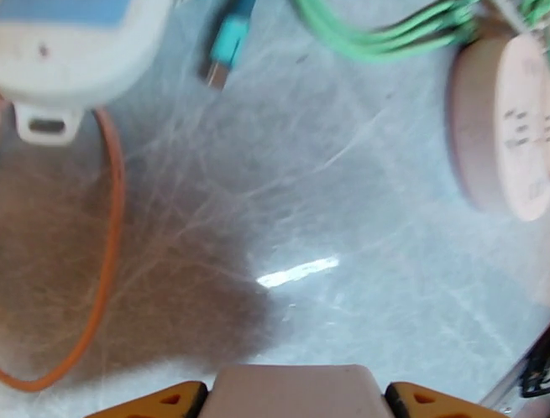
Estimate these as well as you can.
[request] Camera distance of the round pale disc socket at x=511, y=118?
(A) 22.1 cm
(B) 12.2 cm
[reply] B
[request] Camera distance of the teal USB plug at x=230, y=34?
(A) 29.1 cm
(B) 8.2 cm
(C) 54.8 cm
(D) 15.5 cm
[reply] B
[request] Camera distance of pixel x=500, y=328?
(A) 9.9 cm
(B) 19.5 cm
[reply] B
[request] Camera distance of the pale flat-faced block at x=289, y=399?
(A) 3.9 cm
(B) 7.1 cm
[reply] B
